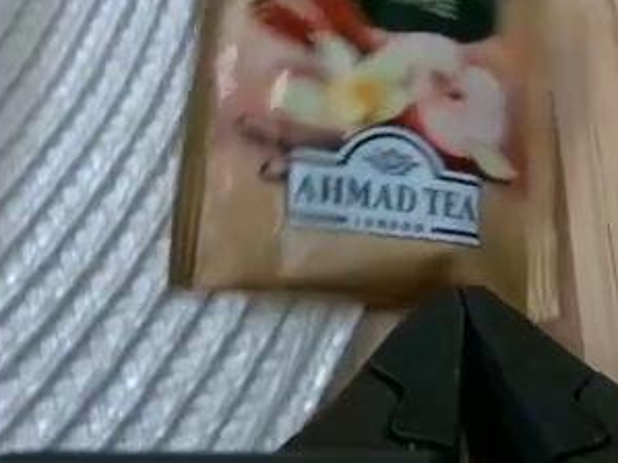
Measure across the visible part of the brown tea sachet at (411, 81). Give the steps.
True span ≈ 6.3 cm
Endpoints: (201, 63), (547, 94)
Span in the image = sqrt((547 - 201)^2 + (94 - 63)^2) = 347 px
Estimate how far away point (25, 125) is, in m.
0.103
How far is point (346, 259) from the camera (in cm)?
10.2
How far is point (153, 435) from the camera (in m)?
0.092
